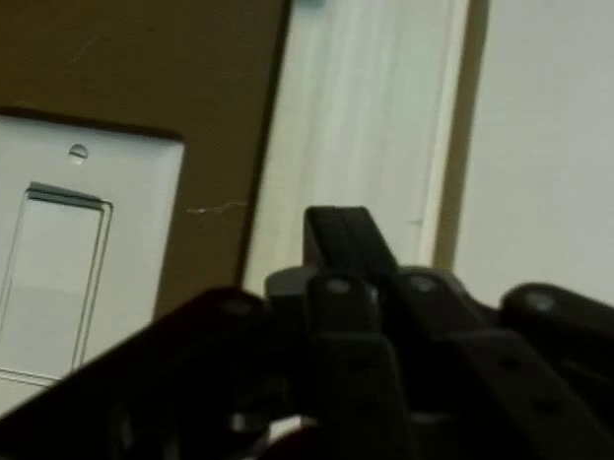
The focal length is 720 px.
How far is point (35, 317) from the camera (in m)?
0.261
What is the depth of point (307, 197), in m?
0.258
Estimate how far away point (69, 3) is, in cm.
28.5
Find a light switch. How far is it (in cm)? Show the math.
Position in the image: (59, 237)
Edge pixels: (30, 381), (68, 195)
Size in the image = √((68 − 30)² + (381 − 195)²) = 190 px
True size ≈ 6.8 cm
Distance from the camera = focal length × true size ÷ size in the image = 720 × 6.8 ÷ 190 = 25.8 cm
